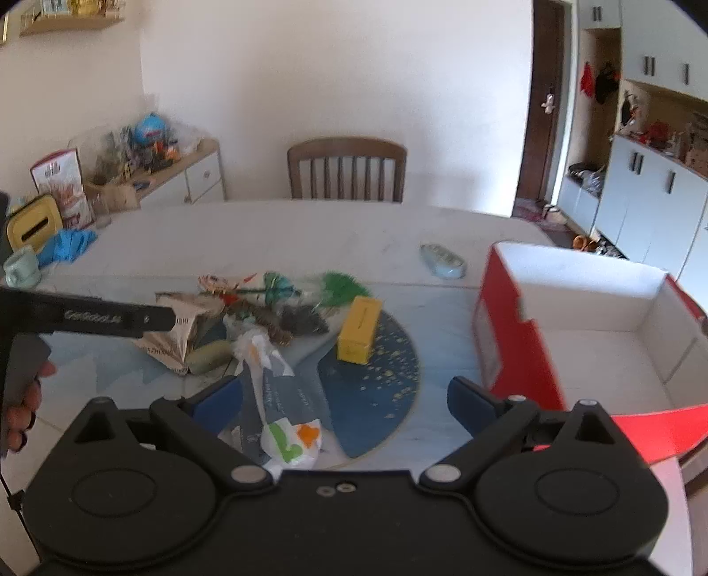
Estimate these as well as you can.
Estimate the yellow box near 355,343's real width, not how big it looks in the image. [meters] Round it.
0.03 meters
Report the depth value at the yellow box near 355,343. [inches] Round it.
12 inches
